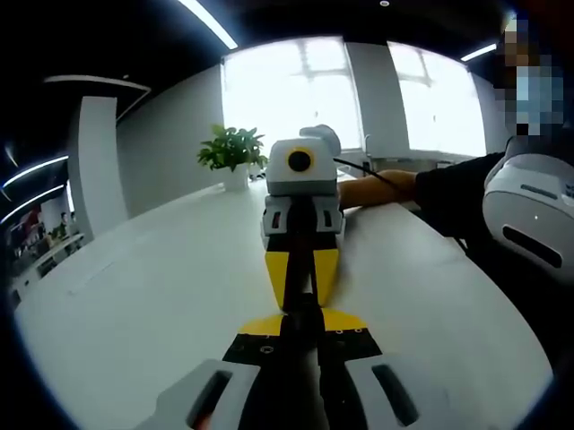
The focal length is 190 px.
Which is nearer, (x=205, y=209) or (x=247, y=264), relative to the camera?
(x=247, y=264)

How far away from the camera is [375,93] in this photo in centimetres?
178.9

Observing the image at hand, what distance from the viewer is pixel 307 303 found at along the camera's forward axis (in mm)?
139

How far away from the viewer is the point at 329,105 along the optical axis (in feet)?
6.780

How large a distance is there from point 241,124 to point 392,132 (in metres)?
1.951

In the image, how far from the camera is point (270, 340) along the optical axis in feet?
0.247

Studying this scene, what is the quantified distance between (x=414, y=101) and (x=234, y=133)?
2.354 metres

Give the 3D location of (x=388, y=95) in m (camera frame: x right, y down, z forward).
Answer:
(1.183, -1.642, 1.765)

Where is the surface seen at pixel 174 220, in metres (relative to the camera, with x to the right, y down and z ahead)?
(-0.360, -0.014, 0.487)

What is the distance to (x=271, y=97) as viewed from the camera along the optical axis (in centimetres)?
207.8

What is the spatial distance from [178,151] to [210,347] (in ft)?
9.577

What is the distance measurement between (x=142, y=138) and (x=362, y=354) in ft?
11.883

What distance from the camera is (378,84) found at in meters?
1.730

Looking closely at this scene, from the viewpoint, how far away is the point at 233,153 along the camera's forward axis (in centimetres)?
86.8

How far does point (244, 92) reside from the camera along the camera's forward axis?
2.060 meters

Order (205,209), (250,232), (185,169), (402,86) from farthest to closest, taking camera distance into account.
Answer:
(185,169) → (402,86) → (205,209) → (250,232)

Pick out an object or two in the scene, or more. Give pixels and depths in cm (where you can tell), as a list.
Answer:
- buckle [303, 307]
- white table [152, 296]: 16.1 cm
- potted plant [232, 154]: 86.7 cm

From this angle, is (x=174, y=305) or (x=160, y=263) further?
(x=160, y=263)
